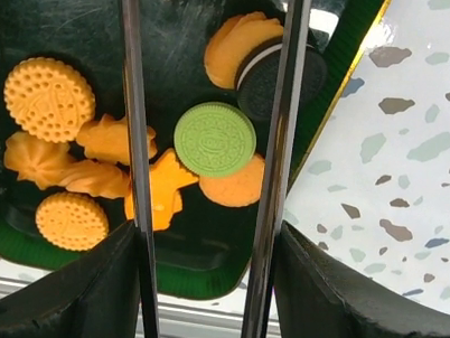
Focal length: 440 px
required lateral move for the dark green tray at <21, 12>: left
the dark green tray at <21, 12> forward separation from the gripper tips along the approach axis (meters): 0.117
